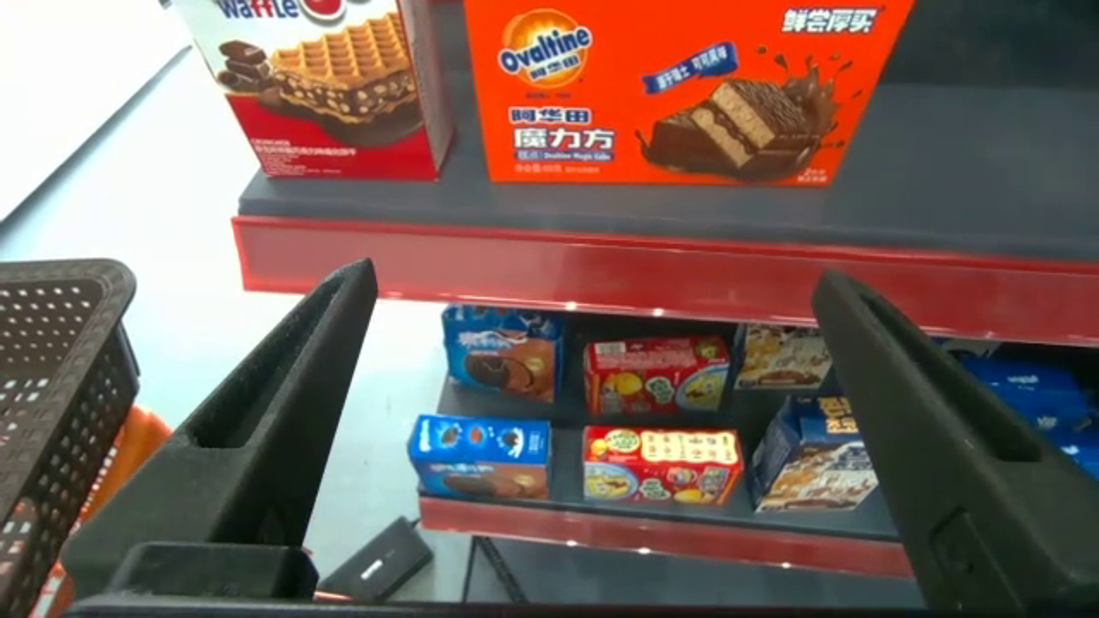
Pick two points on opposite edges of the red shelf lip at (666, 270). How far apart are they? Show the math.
True size ≈ 3.5 cm
Opposite edges: (664, 315), (669, 238)
Apparent size = √((669 - 664)² + (315 - 238)²) = 77 px
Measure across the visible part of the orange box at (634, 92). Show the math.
True size ≈ 15.6 cm
Opposite edges: (478, 92), (871, 92)
Apparent size = 871 - 478 = 393 px
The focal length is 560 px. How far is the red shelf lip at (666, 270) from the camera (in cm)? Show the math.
Distance = focal length · true size / apparent size = 560 · 3.5 / 77 = 25.5 cm
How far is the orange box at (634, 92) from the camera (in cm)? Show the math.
Distance = focal length · true size / apparent size = 560 · 15.6 / 393 = 22.2 cm
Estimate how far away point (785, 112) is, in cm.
22.6
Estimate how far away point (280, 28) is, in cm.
20.7
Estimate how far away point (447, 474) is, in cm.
49.5
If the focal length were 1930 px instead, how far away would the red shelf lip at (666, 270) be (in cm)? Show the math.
Distance = focal length · true size / apparent size = 1930 · 3.5 / 77 = 87.7 cm
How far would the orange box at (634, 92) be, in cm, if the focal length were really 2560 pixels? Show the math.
Distance = focal length · true size / apparent size = 2560 · 15.6 / 393 = 101.6 cm
